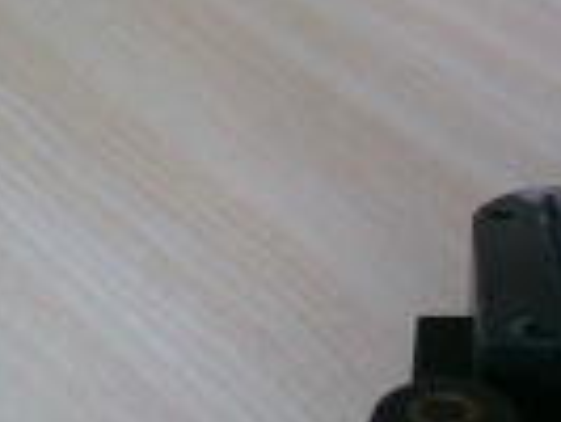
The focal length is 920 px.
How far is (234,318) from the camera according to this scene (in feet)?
0.47

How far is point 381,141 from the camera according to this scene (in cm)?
14.1

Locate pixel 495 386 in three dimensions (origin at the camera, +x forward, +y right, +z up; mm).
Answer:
(74, 18, -14)

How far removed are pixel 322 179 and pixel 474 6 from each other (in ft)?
0.12

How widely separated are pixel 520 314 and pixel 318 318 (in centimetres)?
6.6

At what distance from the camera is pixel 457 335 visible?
0.287ft

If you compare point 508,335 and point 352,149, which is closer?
point 508,335

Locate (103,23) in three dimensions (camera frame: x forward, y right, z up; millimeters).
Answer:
(161, -29, 31)

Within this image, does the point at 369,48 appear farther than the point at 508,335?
Yes

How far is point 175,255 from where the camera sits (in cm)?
15.0

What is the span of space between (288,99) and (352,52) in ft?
0.04

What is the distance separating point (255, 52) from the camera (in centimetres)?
15.0

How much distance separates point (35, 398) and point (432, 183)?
0.07m

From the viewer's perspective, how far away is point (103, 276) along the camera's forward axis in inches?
6.04

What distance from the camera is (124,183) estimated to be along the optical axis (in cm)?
15.5

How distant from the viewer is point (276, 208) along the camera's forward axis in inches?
5.72

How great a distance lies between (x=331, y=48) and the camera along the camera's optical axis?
0.15 metres

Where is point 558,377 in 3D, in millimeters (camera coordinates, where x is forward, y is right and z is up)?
(72, 23, -14)

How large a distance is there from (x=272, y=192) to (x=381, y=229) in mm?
19
